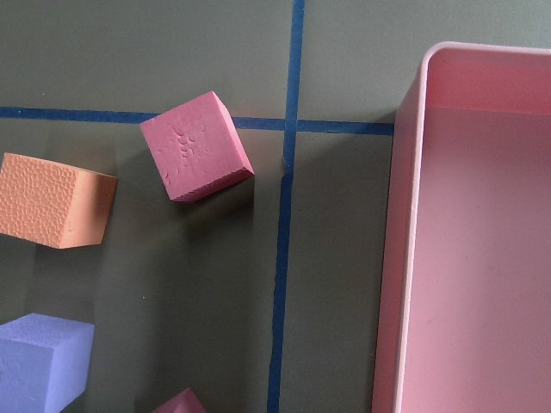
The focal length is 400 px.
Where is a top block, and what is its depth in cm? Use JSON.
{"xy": [54, 204], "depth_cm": 29.3}
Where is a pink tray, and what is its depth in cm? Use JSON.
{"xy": [463, 342], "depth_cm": 32.9}
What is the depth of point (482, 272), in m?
0.329
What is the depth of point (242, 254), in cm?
34.4
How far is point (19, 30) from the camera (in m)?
0.360
